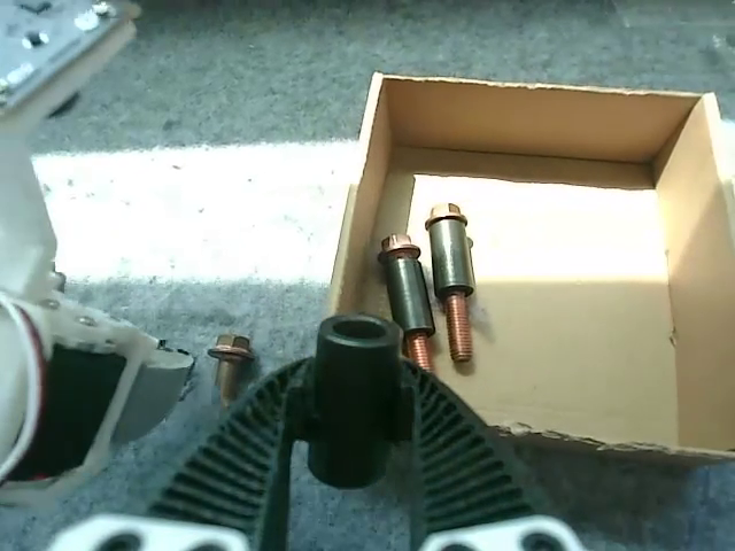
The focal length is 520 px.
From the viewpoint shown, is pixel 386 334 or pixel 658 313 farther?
pixel 658 313

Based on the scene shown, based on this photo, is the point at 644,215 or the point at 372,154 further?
the point at 644,215

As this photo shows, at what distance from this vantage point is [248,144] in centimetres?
29.2

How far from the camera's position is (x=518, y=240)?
25.5cm

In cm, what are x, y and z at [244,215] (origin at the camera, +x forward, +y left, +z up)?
(27.1, 7.2, 3.2)

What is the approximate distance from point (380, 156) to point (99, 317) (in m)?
0.16

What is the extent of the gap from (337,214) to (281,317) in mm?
62

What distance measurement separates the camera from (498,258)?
0.825 feet

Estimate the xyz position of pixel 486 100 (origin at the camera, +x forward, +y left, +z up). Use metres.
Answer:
(0.246, -0.050, 0.083)

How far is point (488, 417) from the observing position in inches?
8.65

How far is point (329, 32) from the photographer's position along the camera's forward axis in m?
0.33

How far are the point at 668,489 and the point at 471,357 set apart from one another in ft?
0.30

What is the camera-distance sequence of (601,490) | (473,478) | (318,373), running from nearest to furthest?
(473,478) < (318,373) < (601,490)

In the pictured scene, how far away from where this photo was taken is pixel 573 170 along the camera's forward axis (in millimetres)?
271

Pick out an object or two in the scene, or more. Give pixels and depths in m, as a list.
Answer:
- cardboard box (523, 109): 0.248 m

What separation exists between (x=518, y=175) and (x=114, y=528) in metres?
0.24

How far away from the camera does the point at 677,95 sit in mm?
229

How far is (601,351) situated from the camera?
23.0 centimetres
